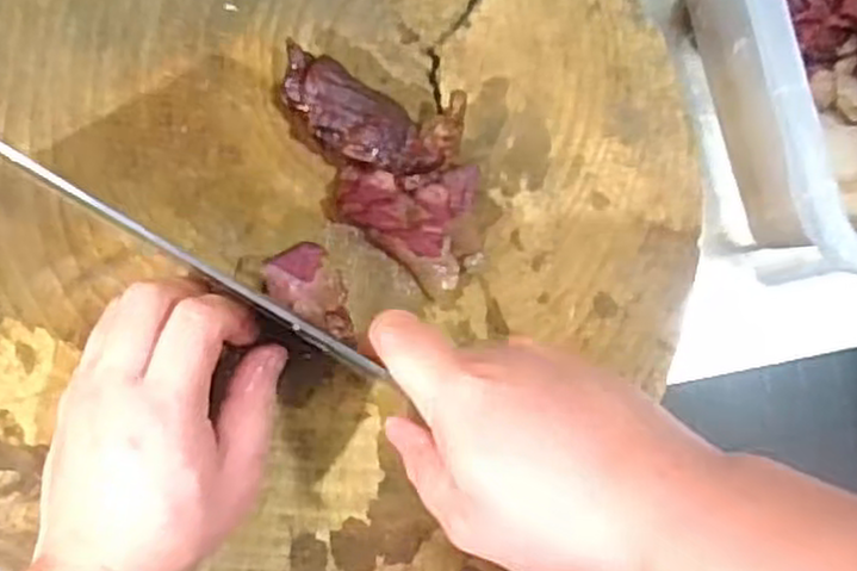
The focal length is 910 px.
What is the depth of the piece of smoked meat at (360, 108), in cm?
42.6
